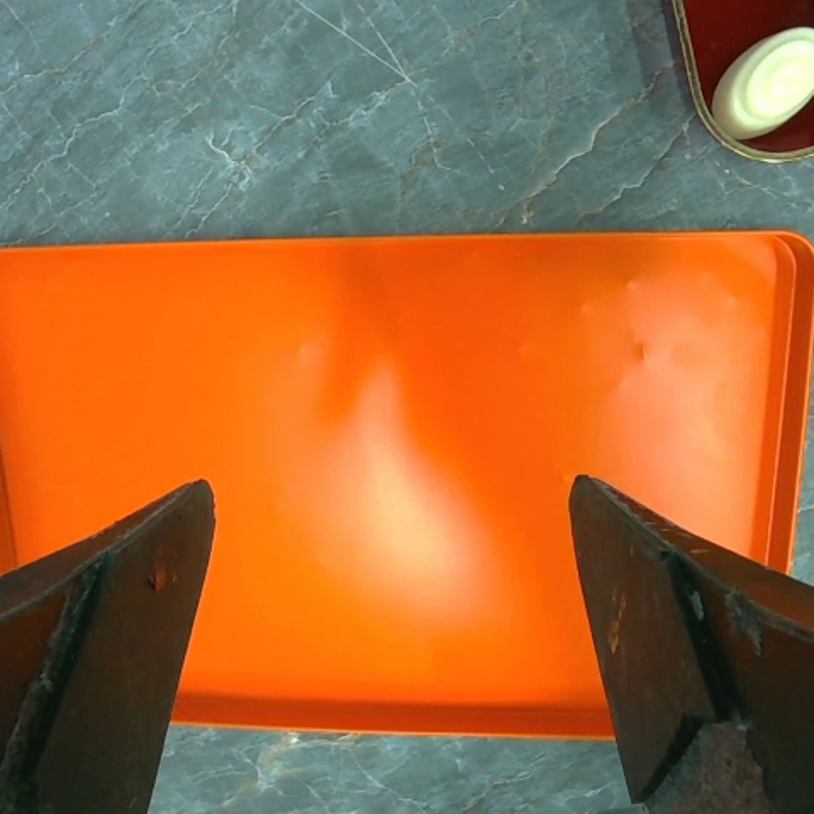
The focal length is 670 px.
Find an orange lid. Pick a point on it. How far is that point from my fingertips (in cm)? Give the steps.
Where the fingertips would meet: pixel (390, 492), depth ≈ 14.9 cm
Orange lid: pixel (389, 426), depth ≈ 26.4 cm
Ahead = object depth − fingertip depth = 26.4 − 14.9 = 11.5 cm
Right of the fingertips ≈ -0.2 cm
Down from the fingertips ≈ -1.2 cm
Distance = √(ahead² + right² + down²) = √(11.5² + (-0.2)² + (-1.2)²) = 11.6 cm
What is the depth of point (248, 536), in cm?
27.9
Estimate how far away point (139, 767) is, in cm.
10.6
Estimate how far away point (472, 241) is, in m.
0.246
